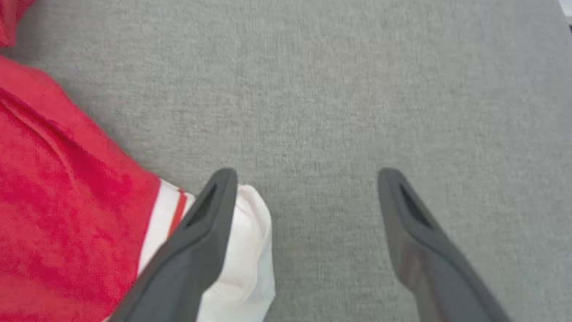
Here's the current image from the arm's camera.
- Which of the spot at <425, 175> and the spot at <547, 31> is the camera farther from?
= spot at <547, 31>
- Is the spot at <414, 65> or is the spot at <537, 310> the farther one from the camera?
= spot at <414, 65>
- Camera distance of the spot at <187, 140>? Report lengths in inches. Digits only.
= 8
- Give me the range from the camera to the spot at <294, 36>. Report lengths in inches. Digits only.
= 9
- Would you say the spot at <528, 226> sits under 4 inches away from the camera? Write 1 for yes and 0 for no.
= 0
